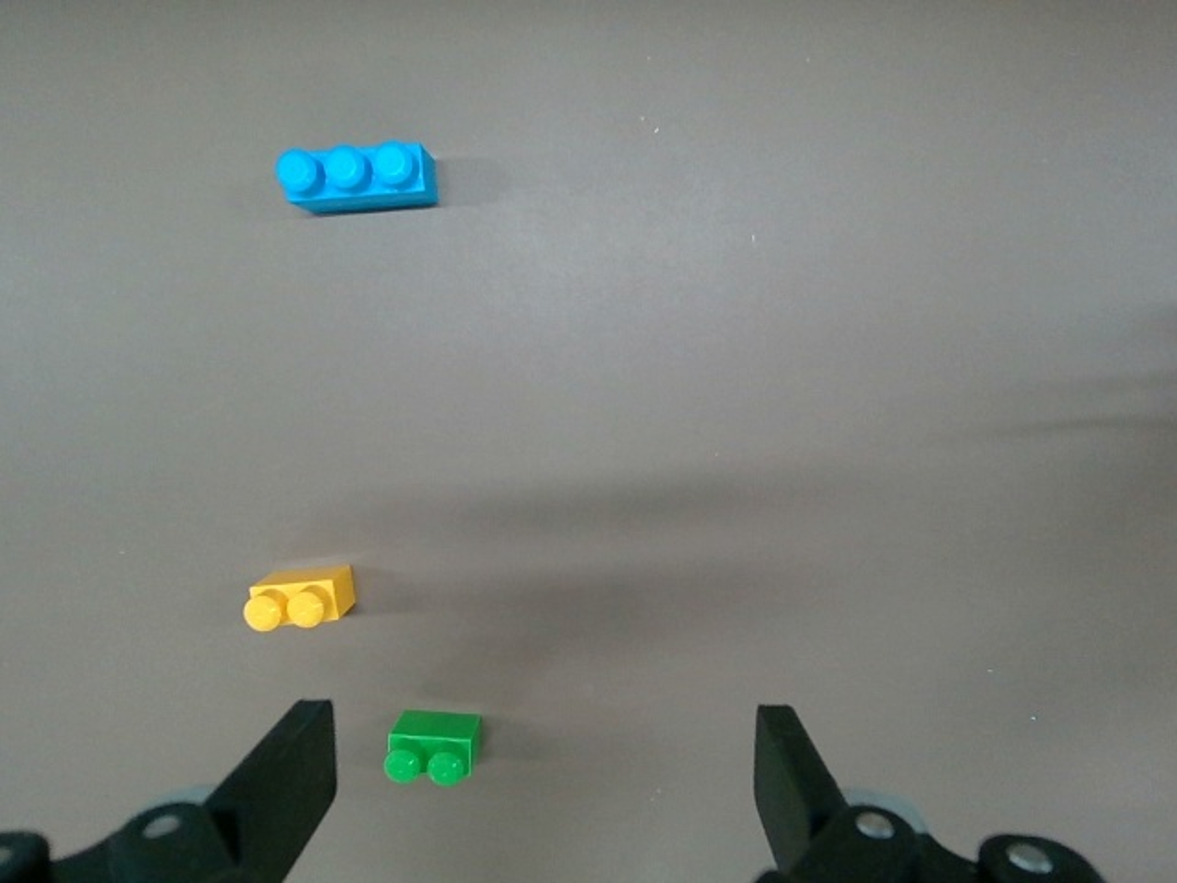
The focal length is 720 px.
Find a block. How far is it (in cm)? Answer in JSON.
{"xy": [387, 175], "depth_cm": 45.9}
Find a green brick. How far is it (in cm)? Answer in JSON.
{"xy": [434, 744], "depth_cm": 52.6}
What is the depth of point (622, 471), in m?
0.536
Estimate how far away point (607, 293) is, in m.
0.518
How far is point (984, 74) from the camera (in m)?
0.494
